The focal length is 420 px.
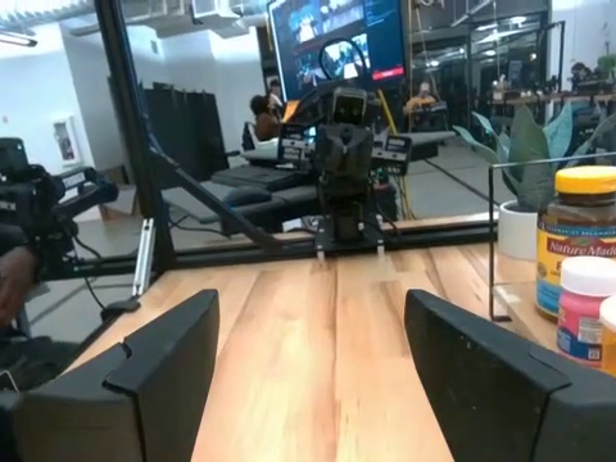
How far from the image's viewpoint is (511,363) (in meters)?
0.07

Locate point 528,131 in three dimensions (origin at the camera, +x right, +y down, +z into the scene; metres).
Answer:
(0.299, -0.136, 0.590)

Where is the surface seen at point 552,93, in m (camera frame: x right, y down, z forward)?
(2.602, -1.474, 4.632)

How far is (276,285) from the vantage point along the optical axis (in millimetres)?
675

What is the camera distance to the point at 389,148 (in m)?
0.59

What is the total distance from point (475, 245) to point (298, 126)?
1.255 feet

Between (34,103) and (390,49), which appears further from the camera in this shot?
(34,103)

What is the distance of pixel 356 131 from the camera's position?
1.861 ft

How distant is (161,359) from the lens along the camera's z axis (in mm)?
65

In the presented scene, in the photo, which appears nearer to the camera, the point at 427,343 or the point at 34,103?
the point at 427,343

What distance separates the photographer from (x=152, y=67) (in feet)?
15.87

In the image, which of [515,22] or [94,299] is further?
[515,22]

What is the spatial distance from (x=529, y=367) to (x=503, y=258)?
66.9 centimetres

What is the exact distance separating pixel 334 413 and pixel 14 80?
5.50 m

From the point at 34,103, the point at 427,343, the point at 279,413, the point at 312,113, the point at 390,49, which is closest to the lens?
the point at 427,343

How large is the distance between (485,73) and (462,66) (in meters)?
0.26

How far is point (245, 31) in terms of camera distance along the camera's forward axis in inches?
194.76

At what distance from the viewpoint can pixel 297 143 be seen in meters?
0.61

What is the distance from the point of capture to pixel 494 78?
183.40 inches

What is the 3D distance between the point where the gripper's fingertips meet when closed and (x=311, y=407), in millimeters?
311

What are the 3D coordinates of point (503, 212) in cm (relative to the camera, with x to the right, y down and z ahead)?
(30.7, -2.9, 67.9)

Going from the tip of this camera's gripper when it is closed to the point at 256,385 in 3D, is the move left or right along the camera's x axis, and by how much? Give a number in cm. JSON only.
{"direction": "left", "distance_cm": 5.7}

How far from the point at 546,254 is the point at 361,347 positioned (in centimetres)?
20.8

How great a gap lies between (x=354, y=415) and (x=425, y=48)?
4.96 metres

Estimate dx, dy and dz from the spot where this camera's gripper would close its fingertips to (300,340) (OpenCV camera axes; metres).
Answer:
(-0.012, 0.113, 0.394)

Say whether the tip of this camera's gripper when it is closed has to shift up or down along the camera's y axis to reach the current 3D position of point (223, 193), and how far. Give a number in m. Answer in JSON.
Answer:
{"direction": "up", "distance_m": 0.124}

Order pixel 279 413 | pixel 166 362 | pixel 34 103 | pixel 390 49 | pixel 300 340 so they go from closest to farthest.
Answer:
pixel 166 362, pixel 279 413, pixel 300 340, pixel 390 49, pixel 34 103
